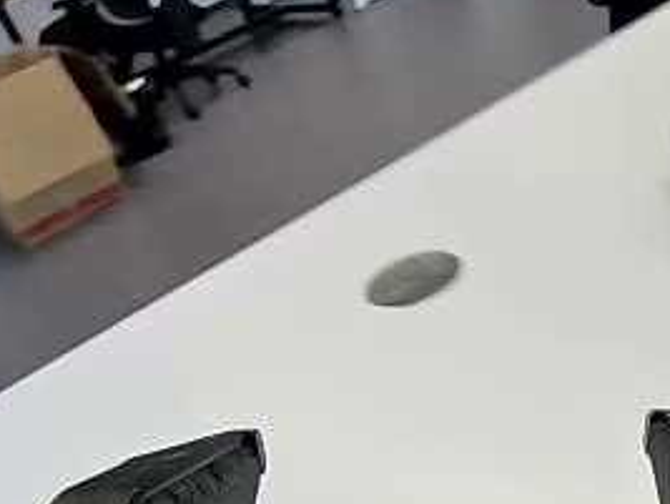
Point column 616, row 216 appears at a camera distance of 42 cm.
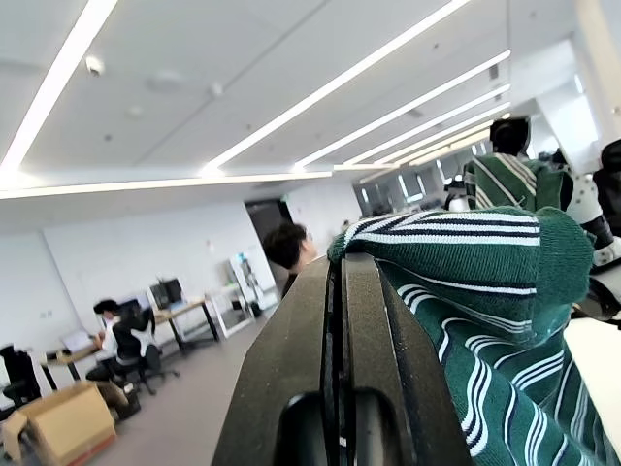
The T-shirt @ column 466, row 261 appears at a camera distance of 10 cm.
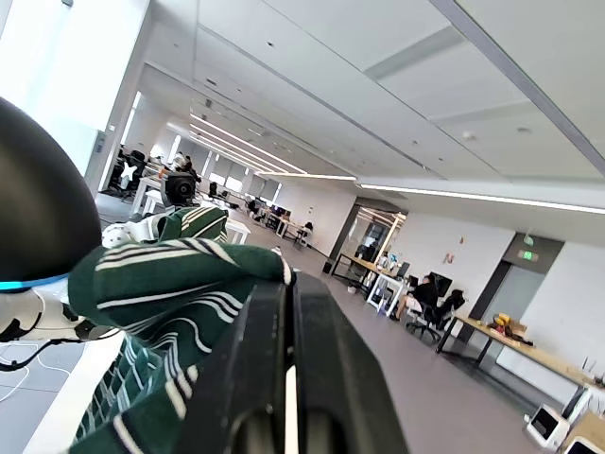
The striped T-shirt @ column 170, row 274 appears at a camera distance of 11 cm.
